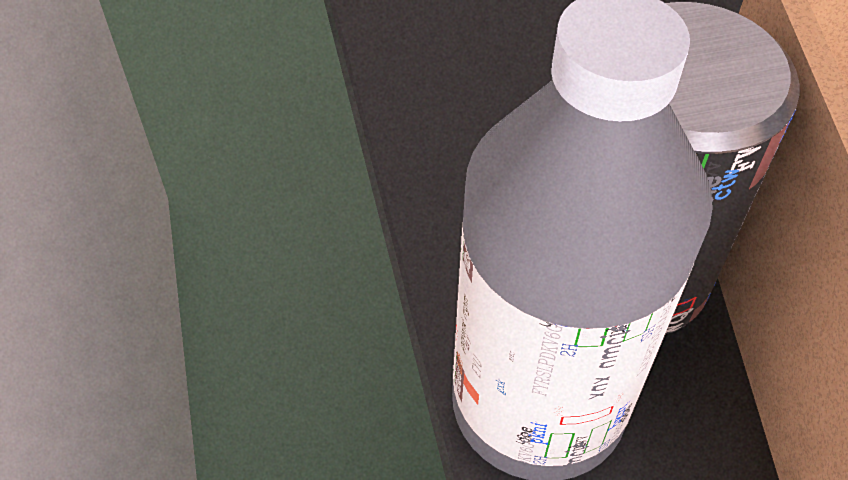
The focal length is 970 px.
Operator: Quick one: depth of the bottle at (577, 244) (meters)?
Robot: Around 0.244 m.
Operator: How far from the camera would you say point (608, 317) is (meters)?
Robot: 0.260 m from the camera.
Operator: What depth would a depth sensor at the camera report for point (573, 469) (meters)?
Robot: Its depth is about 0.350 m.
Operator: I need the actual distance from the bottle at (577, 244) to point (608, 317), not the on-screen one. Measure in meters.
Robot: Close to 0.027 m.
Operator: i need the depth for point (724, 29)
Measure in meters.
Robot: 0.317 m or so.
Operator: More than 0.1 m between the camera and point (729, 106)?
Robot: yes
